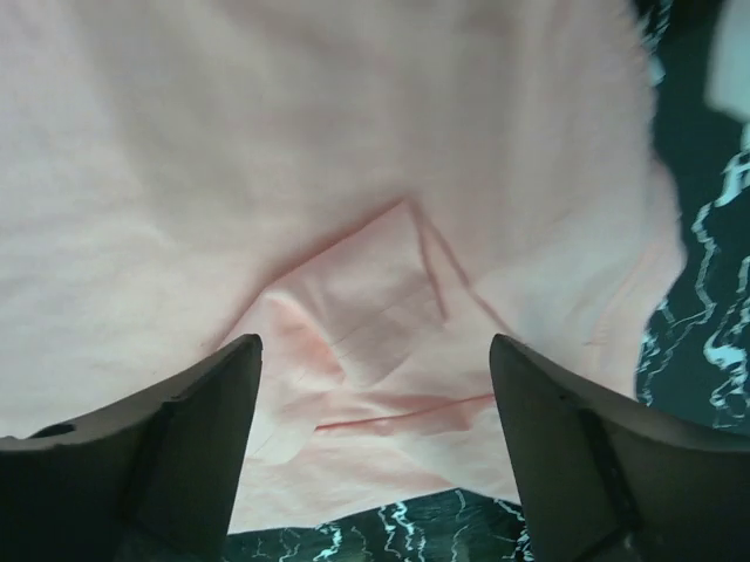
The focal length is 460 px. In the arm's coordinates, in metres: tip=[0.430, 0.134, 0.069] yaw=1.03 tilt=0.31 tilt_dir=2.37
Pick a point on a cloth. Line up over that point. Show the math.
Cloth: pixel (373, 186)
Where the gripper would land: (365, 258)
Error right in the image ≈ 0.003 m
Error up in the image ≈ 0.032 m
Image right, in the arm's axes = (cos(yaw), sin(yaw)) = (cos(1.03), sin(1.03)) = (0.515, 0.857)
Image up, in the arm's axes = (-sin(yaw), cos(yaw)) = (-0.857, 0.515)
Move = error right · image right + error up · image up = 0.003 · (0.515, 0.857) + 0.032 · (-0.857, 0.515) = (-0.026, 0.019) m
New position = tip + move = (0.430, 0.134) + (-0.026, 0.019) = (0.404, 0.153) m
Length of the move = √((-0.026)² + 0.019²) = 0.032 m
Lined up before moving (within 0.02 m)? 0.032 ≥ 0.02, so no
